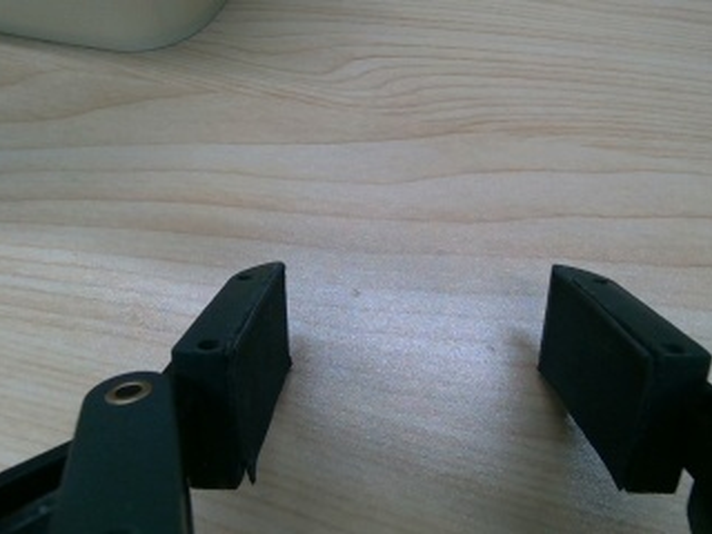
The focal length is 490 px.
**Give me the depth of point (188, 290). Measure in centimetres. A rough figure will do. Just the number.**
12

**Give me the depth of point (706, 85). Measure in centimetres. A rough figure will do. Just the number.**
15

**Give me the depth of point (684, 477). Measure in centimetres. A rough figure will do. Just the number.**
8

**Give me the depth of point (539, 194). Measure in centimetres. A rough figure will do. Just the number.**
13

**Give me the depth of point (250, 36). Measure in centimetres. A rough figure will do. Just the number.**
17

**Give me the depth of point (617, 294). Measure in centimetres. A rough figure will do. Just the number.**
8

